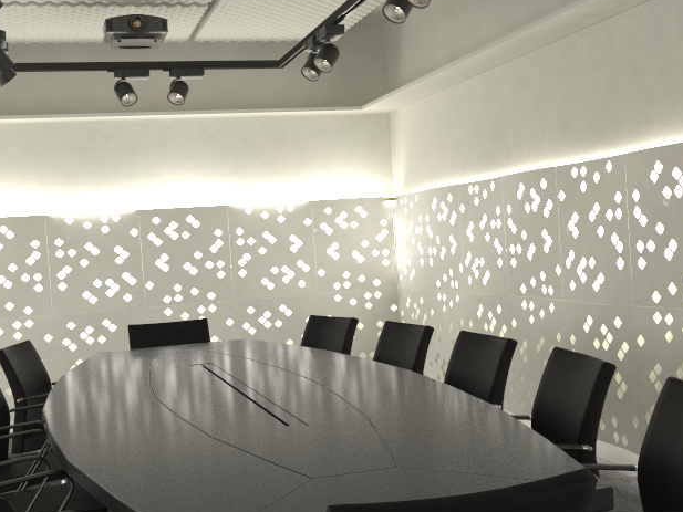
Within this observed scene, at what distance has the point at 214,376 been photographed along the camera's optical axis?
11.7ft

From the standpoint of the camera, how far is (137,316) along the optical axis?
6.52m

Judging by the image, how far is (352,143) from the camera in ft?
23.3

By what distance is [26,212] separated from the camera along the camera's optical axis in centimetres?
647

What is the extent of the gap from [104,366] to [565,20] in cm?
249

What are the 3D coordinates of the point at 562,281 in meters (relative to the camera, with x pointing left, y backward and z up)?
(-1.07, -4.75, -0.12)

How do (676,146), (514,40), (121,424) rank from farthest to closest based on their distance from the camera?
(514,40) > (676,146) > (121,424)

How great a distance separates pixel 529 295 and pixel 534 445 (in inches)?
122

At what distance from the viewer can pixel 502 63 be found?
211 inches

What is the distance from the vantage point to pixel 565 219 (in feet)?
15.4

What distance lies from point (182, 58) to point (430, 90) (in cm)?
178

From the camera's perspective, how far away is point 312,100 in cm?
702

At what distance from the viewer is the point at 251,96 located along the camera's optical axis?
6.89 meters

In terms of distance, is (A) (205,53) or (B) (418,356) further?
(A) (205,53)

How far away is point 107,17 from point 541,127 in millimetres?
2564

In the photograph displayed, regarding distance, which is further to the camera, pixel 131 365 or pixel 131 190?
pixel 131 190

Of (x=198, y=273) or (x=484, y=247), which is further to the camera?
(x=198, y=273)

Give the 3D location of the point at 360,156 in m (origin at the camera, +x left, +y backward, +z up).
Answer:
(-0.14, -7.12, 0.72)

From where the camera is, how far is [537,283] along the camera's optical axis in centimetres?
504

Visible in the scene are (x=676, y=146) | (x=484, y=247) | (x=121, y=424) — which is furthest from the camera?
(x=484, y=247)

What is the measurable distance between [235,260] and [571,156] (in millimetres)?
2748

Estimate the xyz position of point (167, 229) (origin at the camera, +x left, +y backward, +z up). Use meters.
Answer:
(1.19, -6.73, 0.18)

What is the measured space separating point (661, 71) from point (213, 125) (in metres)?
3.56
